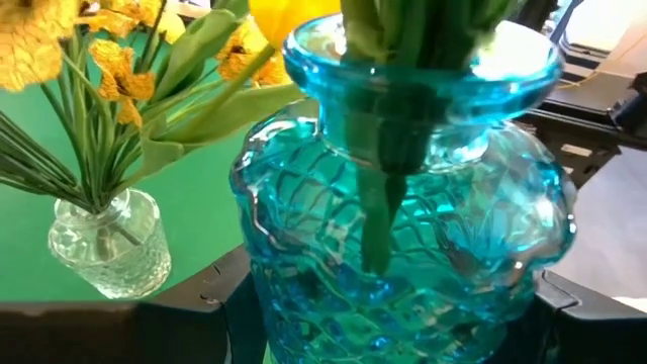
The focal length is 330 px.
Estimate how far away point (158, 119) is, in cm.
15.4
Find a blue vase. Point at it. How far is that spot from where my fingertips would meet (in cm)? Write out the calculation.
Where the fingertips would meet: at (357, 242), depth ≈ 11.0 cm
Blue vase: at (402, 127), depth ≈ 5.3 cm
Ahead = object depth − fingertip depth = 5.3 − 11.0 = -5.7 cm
Right of the fingertips ≈ 0.2 cm
Down from the fingertips ≈ -2.8 cm
Distance = √(ahead² + right² + down²) = √((-5.7)² + 0.2² + (-2.8)²) = 6.4 cm
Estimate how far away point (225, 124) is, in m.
0.15
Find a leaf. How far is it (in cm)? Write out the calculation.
Location: (200, 41)
Opposite edges: (177, 42), (201, 65)
Span in the image = √((201 − 177)² + (65 − 42)²) = 33 px
True span ≈ 1.6 cm
Distance = focal length × true span / span in the image = 330 × 1.6 / 33 = 16.0 cm
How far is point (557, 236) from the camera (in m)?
0.06
